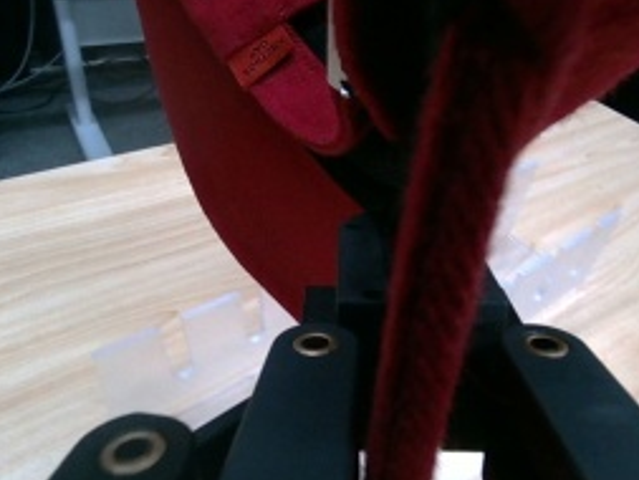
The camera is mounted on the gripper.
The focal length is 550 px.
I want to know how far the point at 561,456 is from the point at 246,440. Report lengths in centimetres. 3.3
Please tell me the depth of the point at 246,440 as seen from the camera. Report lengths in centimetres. 5.8
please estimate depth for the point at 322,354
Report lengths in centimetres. 7.3
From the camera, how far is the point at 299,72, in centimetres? 15.0
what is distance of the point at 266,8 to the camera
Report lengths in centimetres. 15.1
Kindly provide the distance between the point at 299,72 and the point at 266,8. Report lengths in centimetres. 2.0
